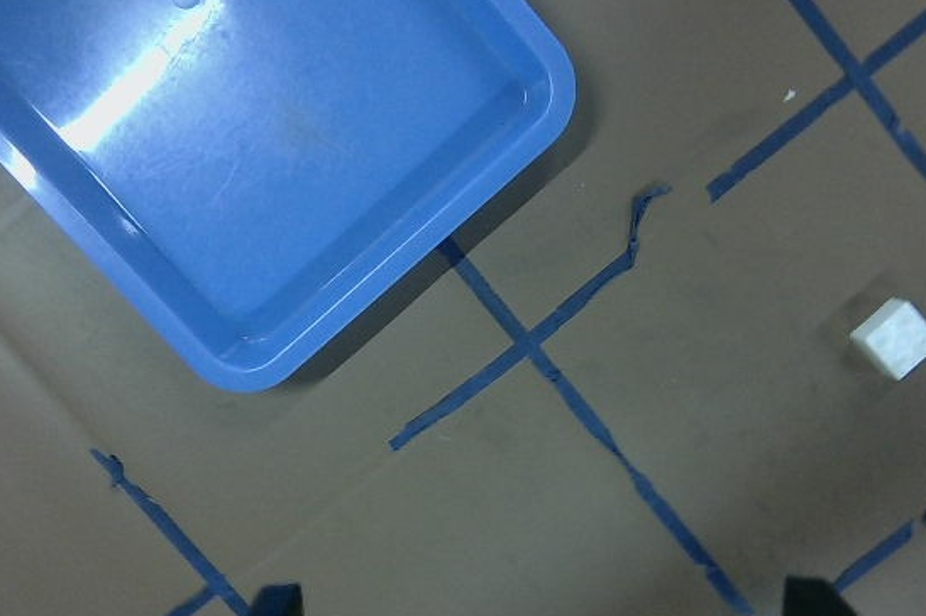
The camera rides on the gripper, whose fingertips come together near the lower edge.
**In this camera frame, is the blue tray near (258, 105) above or below where the gripper is pointing, i.e. should it move up or down? Reply in plain English.**
Aiming the end effector at the blue tray near (258, 105) requires, in the camera image, a move up.

**left or right to line up w/ the blue tray near (258, 105)? Reply in plain English.**
Relative to the gripper, the blue tray near (258, 105) is on the left.

**What distance separates the blue tray near (258, 105) from the camera? Roughly is fine. Reply in plain English.**
Measured from the camera, the blue tray near (258, 105) is 44 centimetres away.

